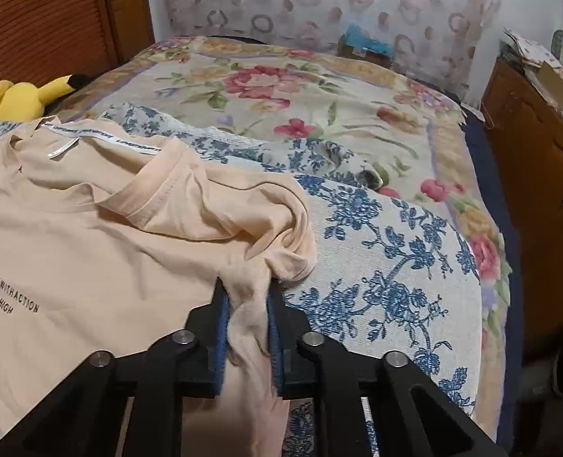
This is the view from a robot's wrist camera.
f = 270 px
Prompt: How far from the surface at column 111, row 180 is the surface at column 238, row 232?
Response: about 107 millimetres

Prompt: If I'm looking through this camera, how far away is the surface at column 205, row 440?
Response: about 83 millimetres

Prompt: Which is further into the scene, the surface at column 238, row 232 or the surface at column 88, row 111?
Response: the surface at column 88, row 111

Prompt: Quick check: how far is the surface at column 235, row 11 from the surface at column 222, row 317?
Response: about 2021 millimetres

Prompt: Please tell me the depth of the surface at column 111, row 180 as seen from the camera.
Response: about 165 millimetres

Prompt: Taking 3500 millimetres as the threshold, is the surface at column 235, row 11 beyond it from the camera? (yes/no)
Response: no

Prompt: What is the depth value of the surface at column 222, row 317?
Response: about 94 millimetres

